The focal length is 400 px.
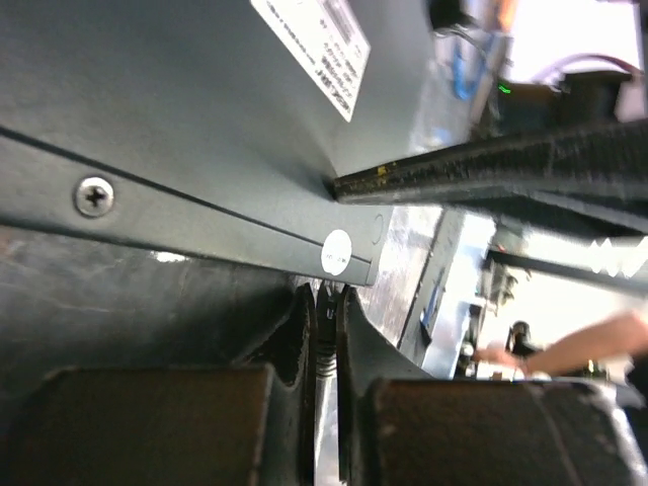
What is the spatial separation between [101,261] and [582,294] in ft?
13.52

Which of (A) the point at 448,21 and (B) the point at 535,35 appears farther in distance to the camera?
(B) the point at 535,35

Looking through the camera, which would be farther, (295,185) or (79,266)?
(295,185)

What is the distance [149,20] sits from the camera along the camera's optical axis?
0.06m

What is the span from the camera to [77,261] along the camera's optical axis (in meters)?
0.07

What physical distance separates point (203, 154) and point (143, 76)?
0.055 ft

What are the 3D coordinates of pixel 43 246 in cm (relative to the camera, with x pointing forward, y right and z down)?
(6.6, -4.8, 0.0)

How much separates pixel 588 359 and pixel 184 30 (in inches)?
39.24

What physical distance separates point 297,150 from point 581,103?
0.44 m

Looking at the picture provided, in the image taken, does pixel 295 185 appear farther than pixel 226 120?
Yes

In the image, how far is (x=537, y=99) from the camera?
1.455 feet

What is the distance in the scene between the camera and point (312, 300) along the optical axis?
126 mm

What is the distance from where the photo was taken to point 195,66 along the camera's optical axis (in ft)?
0.23

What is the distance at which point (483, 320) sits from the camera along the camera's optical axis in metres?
1.02

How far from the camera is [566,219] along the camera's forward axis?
11.7 centimetres

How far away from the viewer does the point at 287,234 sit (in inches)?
4.04

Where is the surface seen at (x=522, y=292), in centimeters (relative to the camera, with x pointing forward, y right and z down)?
(387.6, 190.0, 46.5)

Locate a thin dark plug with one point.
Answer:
(324, 345)
